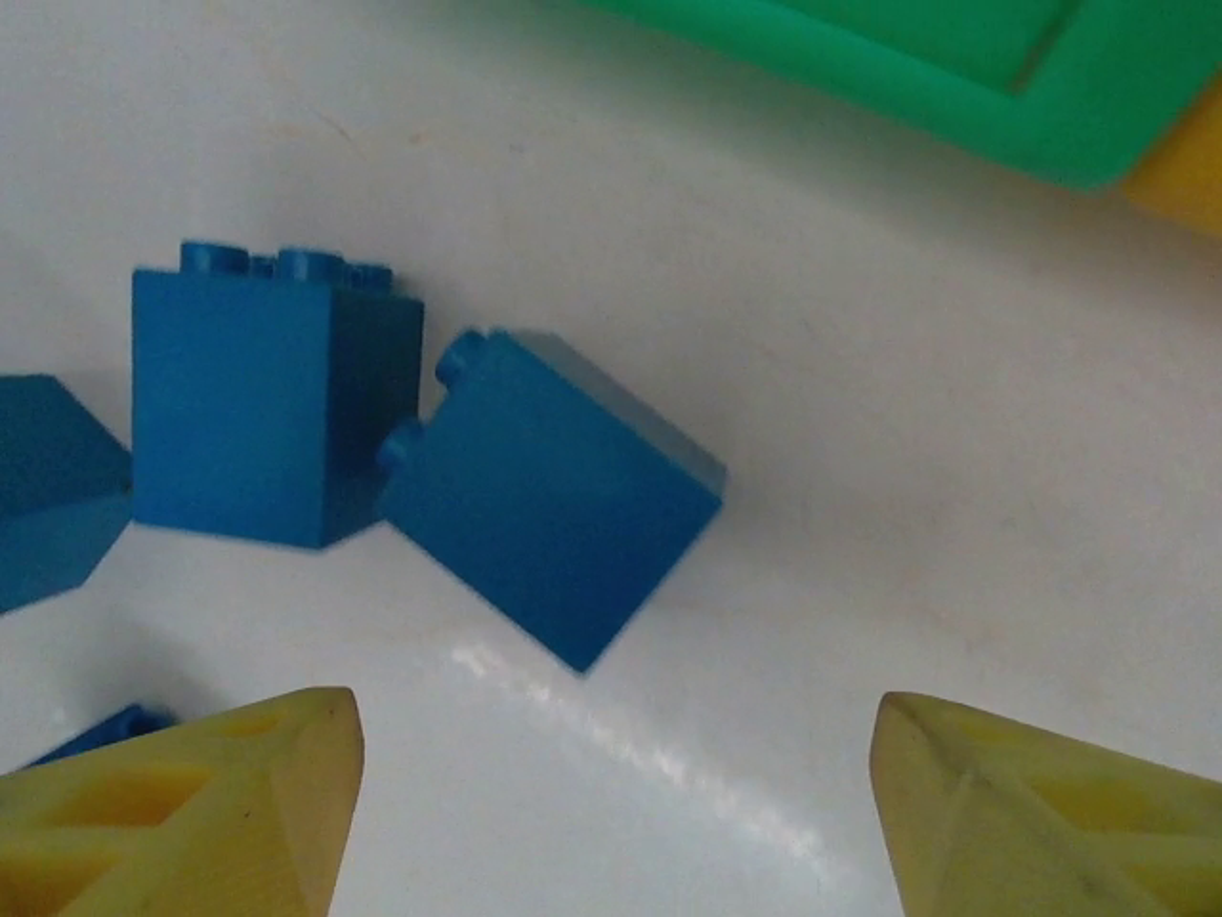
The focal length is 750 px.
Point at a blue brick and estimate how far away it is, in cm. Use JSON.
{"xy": [65, 472], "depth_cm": 13.2}
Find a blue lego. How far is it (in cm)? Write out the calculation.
Pixel: (545, 486)
Opposite edges: (443, 403), (662, 578)
Apparent size = sqrt((662 - 443)**2 + (578 - 403)**2) = 280 px
Physical size ~ 3.8 cm
Distance = focal length * physical size / apparent size = 750 * 3.8 / 280 = 10.2 cm
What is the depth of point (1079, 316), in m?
0.115
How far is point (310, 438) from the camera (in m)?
0.105
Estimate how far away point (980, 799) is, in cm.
6.9
